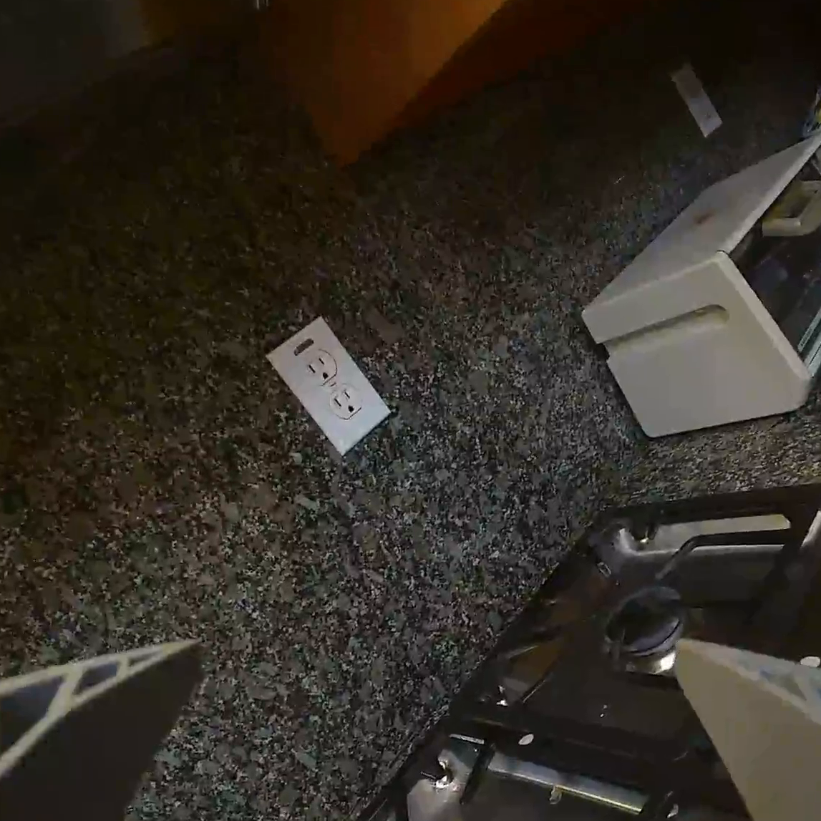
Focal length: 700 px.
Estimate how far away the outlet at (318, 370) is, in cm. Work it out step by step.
Actual size ≈ 11.0 cm
Opposite edges: (293, 336), (365, 433)
Size in the image = sqrt((365 - 293)^2 + (433 - 336)^2) = 121 px
Distance from the camera = focal length * actual size / size in the image = 700 * 11.0 / 121 = 63.6 cm
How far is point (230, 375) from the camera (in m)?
0.590
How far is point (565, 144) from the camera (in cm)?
85.2
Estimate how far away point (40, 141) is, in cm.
51.5
